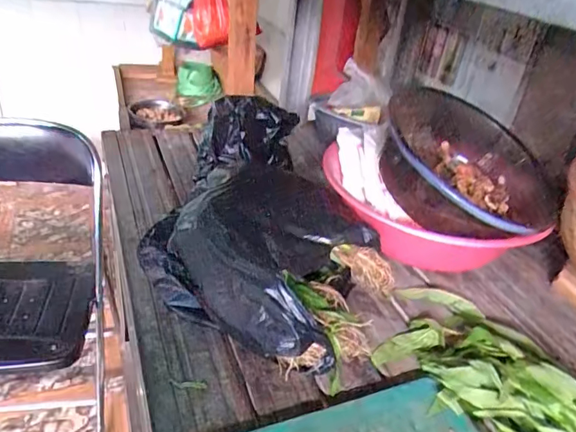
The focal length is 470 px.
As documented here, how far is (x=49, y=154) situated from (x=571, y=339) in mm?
1340

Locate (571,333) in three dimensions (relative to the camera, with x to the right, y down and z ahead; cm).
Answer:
(40.4, 16.8, 67.4)

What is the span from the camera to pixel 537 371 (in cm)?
53.4

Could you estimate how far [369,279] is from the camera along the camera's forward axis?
0.681m

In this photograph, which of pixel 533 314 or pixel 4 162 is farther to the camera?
pixel 4 162

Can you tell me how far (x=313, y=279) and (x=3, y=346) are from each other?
3.265 feet

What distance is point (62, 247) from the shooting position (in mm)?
2204

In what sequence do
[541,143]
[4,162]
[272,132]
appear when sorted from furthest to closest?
[4,162], [541,143], [272,132]

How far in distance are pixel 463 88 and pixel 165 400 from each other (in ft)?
3.717

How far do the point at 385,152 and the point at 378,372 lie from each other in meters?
0.338

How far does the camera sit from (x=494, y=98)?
3.950ft

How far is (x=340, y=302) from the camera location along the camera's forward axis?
0.588m

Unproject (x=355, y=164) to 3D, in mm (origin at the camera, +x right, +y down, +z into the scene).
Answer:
(120, -91, 844)

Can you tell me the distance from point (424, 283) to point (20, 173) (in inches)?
46.57

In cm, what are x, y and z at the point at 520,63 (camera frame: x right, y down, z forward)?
(56.7, -37.1, 115.3)

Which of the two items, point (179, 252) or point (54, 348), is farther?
point (54, 348)

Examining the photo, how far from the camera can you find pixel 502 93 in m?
1.189

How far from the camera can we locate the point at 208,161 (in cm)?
88.5

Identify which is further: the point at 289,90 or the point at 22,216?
the point at 22,216

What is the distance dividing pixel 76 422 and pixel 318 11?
142.1 cm

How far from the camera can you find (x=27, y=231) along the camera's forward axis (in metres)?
2.247

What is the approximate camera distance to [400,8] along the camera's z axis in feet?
4.622

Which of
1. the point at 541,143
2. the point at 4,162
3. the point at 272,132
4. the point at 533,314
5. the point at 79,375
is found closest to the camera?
the point at 533,314
